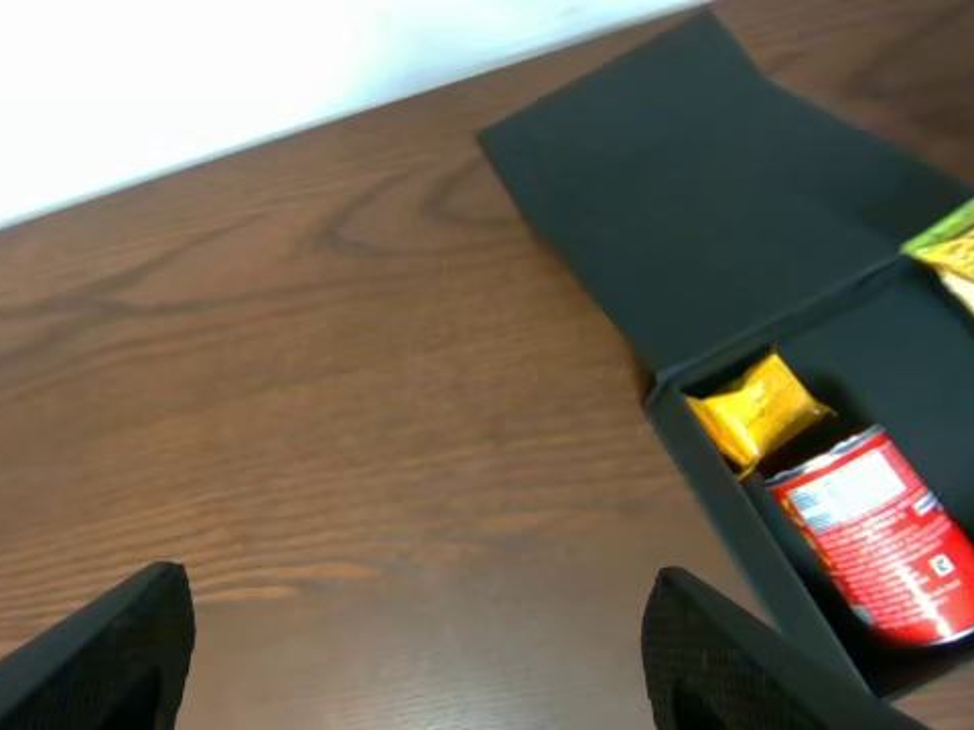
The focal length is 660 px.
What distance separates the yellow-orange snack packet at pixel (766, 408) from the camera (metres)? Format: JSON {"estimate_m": 0.392}
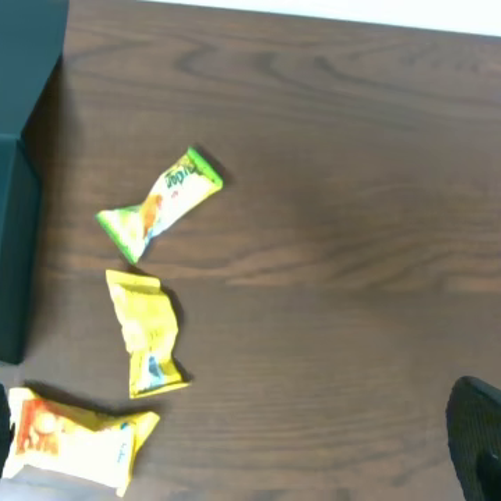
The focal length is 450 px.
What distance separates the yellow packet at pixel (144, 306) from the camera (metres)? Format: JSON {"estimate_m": 0.391}
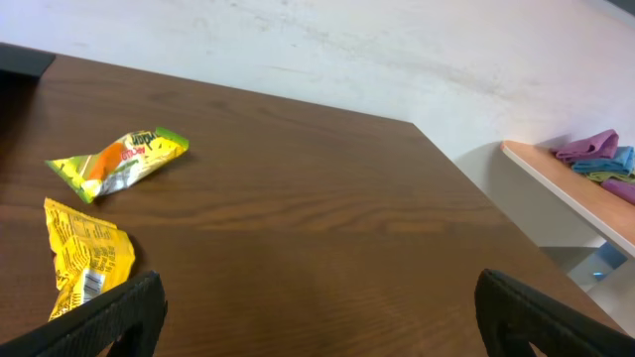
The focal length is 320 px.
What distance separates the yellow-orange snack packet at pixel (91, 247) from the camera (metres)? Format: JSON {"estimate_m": 0.214}
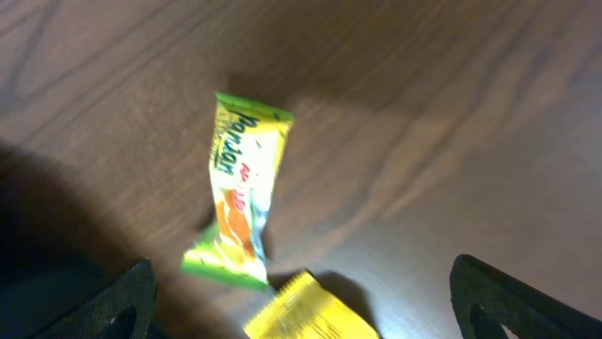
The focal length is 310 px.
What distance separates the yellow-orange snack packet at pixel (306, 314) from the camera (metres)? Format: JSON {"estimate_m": 0.192}
